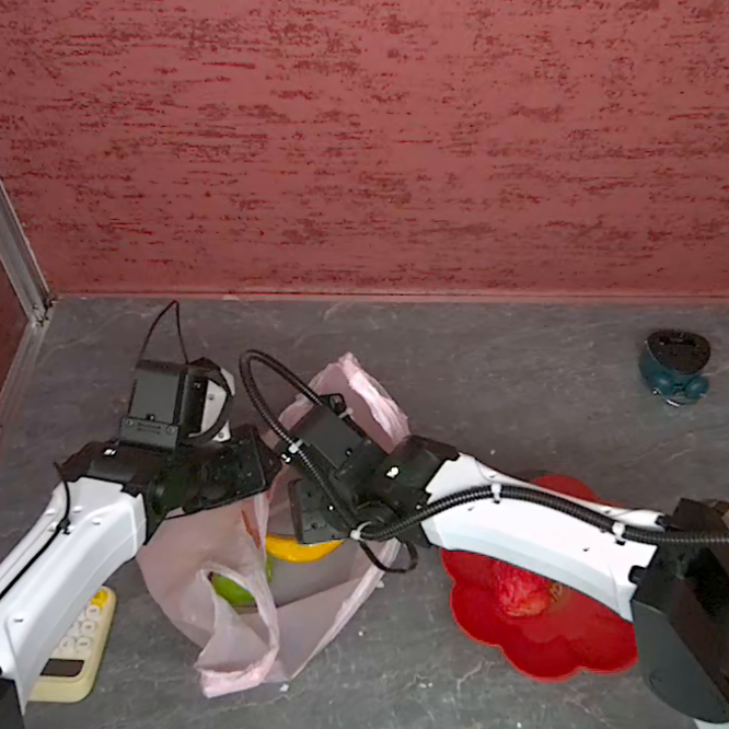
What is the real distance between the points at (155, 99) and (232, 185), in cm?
15.3
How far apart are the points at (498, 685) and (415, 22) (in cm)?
75.7
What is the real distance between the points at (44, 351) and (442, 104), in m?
0.677
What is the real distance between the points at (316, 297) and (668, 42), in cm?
61.3
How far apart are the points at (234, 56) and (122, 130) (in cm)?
19.5
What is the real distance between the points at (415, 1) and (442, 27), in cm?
4.5
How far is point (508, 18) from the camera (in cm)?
91.2
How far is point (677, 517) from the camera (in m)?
0.534
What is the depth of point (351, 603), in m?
0.778
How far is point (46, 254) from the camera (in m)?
1.206
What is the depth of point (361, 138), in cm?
103.8
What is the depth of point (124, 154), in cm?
107.2
